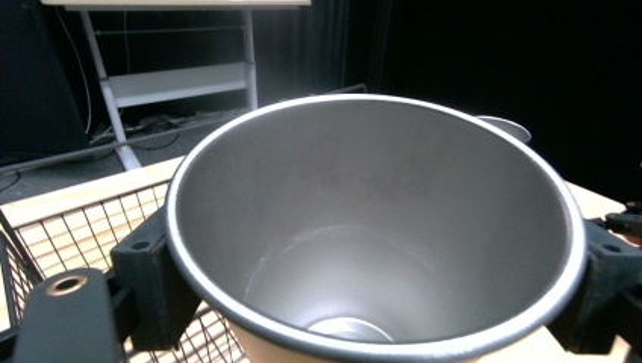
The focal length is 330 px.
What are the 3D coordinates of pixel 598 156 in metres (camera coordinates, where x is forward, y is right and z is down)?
(0.947, 0.807, -0.074)

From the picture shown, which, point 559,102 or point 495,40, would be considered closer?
point 559,102

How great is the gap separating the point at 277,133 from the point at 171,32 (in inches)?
77.56

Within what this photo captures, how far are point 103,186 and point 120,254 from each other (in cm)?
39.7

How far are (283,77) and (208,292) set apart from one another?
2.453 meters

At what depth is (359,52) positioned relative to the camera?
1.526 m

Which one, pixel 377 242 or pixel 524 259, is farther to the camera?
pixel 377 242

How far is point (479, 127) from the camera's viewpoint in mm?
94

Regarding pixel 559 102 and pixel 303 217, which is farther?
pixel 559 102

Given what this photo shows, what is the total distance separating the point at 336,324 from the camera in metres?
0.147

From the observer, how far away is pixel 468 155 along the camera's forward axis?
9.8 centimetres

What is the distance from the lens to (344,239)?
0.472 ft

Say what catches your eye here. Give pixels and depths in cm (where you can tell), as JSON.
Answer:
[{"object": "steel cup", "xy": [379, 227], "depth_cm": 13.9}, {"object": "wire basket", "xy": [76, 227]}]

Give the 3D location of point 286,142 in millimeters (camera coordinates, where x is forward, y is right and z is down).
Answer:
(109, -11, -13)

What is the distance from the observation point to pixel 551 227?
0.072m

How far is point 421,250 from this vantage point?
4.96 inches

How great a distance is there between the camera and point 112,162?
159.1 cm

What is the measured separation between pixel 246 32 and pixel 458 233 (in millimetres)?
1880
